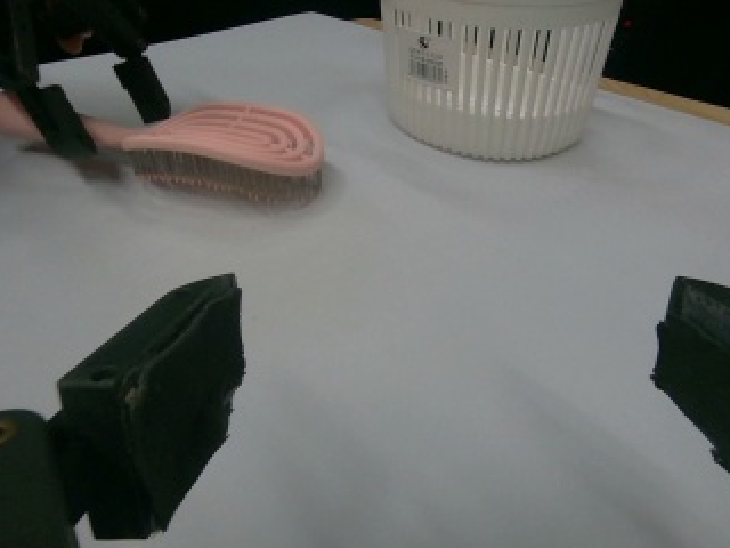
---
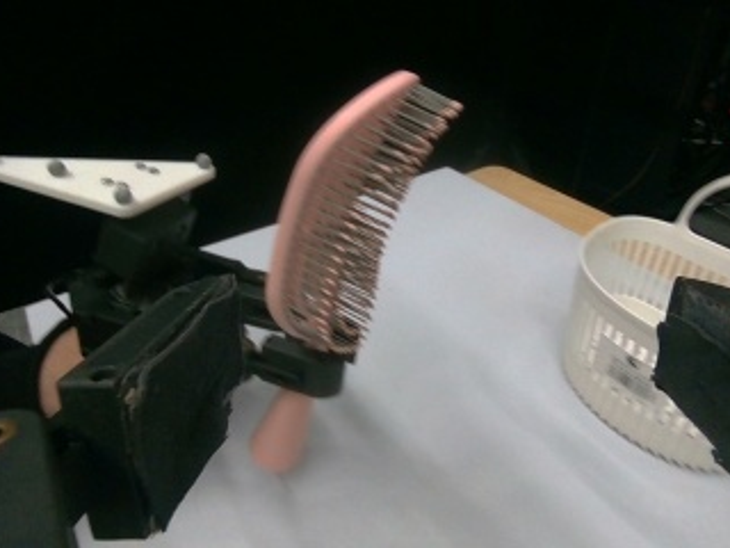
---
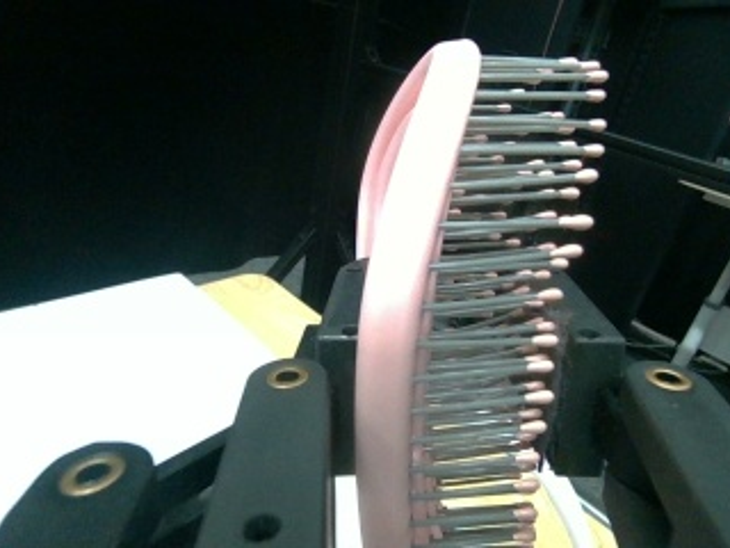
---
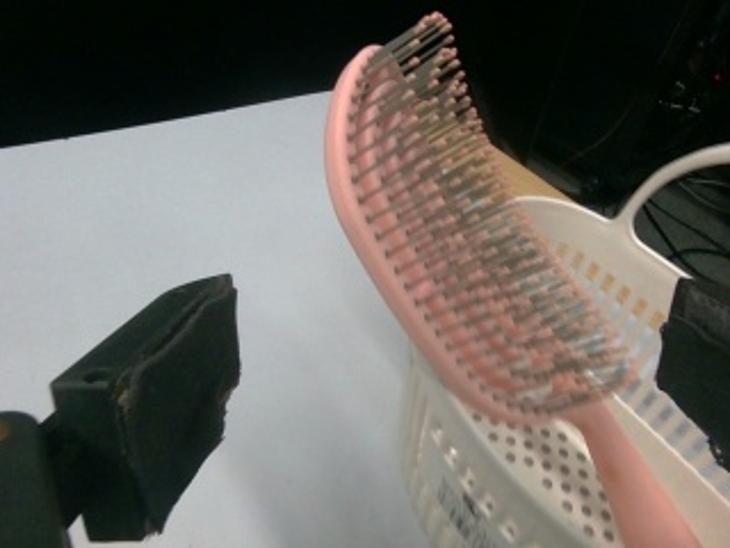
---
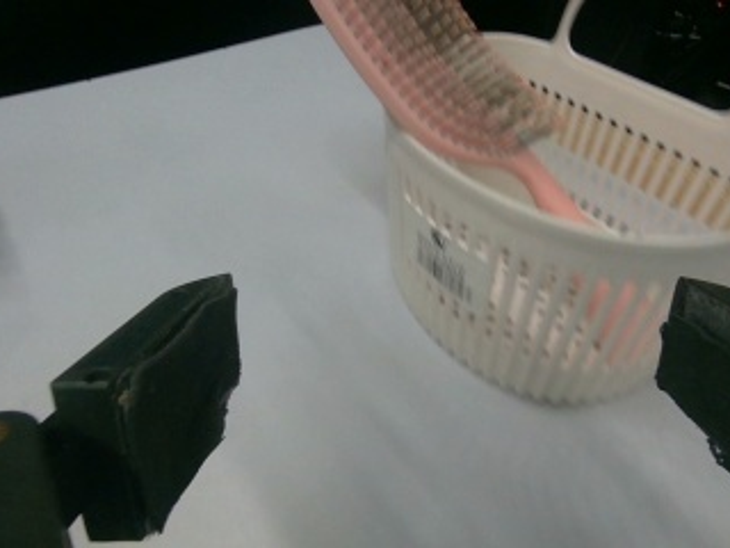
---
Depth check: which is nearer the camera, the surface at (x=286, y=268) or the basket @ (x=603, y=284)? basket @ (x=603, y=284)
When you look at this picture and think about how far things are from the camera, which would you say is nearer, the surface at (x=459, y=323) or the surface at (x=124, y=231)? surface at (x=459, y=323)
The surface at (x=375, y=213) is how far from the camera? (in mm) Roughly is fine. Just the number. 306
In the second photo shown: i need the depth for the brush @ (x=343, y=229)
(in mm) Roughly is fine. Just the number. 201
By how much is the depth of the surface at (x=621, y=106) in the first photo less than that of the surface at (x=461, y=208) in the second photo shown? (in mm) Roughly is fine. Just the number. 189
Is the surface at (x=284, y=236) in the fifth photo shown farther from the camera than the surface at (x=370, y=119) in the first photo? No
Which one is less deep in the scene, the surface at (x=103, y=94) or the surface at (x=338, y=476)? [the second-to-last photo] surface at (x=338, y=476)
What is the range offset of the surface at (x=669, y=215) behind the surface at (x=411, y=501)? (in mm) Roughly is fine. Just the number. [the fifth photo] 28
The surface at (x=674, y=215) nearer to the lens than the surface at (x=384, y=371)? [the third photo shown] No
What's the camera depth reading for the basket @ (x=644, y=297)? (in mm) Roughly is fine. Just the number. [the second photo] 379
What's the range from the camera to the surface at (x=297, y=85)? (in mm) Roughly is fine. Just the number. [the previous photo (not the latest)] 1261
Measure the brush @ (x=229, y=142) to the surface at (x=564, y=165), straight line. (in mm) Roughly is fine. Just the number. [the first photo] 209
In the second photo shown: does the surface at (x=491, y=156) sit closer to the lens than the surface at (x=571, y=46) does No
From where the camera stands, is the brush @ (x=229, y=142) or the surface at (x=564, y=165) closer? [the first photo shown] brush @ (x=229, y=142)
